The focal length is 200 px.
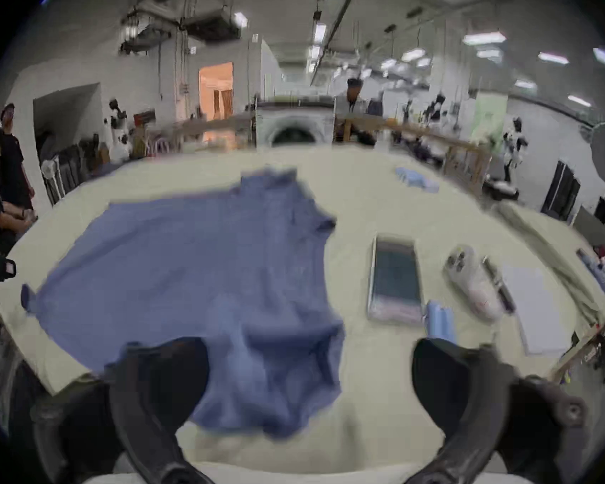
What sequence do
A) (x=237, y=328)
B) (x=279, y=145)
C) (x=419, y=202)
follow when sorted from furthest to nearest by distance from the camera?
1. (x=279, y=145)
2. (x=419, y=202)
3. (x=237, y=328)

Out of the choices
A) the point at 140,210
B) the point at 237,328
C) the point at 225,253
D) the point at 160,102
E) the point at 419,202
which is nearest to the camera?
the point at 237,328

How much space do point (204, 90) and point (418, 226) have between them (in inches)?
289.25

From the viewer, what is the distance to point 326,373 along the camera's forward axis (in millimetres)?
182

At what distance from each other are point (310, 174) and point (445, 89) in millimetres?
6892

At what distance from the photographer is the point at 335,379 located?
175 mm

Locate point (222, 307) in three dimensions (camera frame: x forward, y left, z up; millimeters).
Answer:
(239, 104, -84)

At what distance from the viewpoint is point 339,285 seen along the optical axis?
277 mm

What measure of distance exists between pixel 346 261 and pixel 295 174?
0.35 m

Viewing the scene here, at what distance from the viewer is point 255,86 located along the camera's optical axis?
4.79 metres

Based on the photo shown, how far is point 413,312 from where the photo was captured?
0.23 meters

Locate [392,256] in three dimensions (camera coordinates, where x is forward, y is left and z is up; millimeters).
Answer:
(314, -150, -24)

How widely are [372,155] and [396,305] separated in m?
0.90

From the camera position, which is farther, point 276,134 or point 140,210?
point 276,134

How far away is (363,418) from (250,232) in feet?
1.08

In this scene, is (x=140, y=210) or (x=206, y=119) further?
(x=206, y=119)

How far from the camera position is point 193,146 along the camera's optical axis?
185.9 centimetres

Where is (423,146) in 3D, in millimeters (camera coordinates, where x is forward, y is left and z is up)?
(3506, -2585, 2066)

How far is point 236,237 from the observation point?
349 millimetres

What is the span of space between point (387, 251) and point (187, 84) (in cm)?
732.6

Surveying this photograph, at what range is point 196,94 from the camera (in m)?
4.61

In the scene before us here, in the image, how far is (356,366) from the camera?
0.623 feet

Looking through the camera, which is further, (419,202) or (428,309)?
(419,202)
